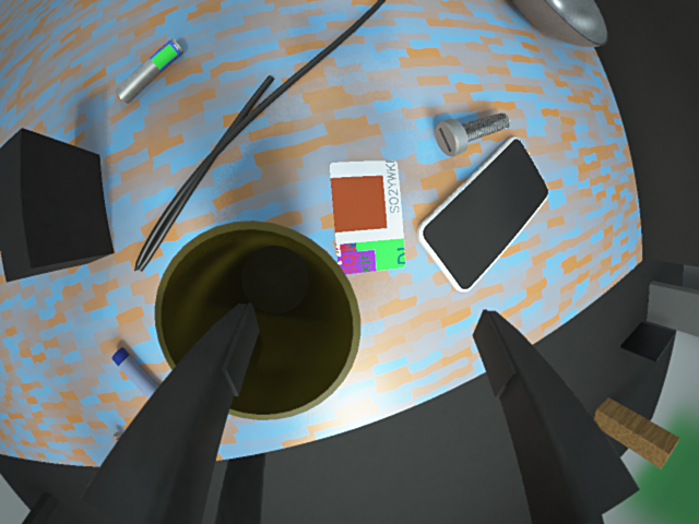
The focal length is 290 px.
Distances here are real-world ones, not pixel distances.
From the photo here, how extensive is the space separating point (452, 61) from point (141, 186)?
298 millimetres

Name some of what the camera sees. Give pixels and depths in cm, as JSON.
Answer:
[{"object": "bolt", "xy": [457, 137], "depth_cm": 19.2}, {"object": "phone", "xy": [484, 215], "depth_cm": 22.7}, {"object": "marker", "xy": [134, 372], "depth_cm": 18.3}, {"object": "box", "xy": [54, 206], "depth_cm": 11.2}, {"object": "card", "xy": [367, 215], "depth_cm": 21.7}, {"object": "cup", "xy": [285, 306], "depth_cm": 21.0}]

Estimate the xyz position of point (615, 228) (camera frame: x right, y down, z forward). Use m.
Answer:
(0.381, -0.048, 0.282)

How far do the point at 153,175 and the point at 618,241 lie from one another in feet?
1.841

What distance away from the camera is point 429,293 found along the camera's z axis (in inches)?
9.24

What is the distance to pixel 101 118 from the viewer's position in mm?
164

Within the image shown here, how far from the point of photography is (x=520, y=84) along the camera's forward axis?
230mm

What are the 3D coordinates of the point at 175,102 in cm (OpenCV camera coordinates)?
(-14.2, -13.1, 17.8)

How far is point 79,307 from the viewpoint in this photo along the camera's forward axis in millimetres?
179

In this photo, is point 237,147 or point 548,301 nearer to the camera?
point 237,147

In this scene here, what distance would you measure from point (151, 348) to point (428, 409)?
4.578 ft

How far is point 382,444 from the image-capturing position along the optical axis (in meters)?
1.259

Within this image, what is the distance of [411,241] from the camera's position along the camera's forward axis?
22.6 cm

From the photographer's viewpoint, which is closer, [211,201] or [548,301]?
[211,201]

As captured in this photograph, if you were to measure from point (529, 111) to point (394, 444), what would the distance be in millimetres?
1525

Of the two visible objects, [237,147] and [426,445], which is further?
[426,445]

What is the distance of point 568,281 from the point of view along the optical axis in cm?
26.8

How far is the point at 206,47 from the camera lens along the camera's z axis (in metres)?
0.175
